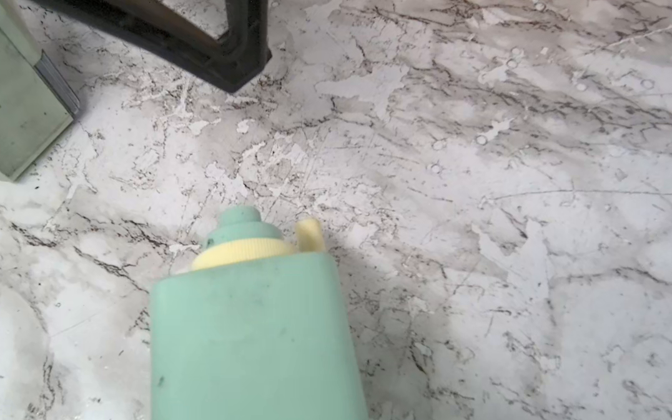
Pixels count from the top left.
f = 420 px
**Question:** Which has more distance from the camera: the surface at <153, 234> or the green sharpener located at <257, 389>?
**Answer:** The surface at <153, 234> sits farther back.

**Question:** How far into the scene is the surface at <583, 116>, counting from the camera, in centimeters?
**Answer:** Somewhere near 23.4 centimeters.

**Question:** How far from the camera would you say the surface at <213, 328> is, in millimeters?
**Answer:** The surface at <213, 328> sits about 102 millimeters away.

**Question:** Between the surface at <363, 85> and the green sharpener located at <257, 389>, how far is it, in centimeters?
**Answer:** Roughly 18.2 centimeters.

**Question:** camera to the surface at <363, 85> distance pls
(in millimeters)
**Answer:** Close to 243 millimeters.

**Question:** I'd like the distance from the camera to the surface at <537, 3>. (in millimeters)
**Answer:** Looks like 268 millimeters.

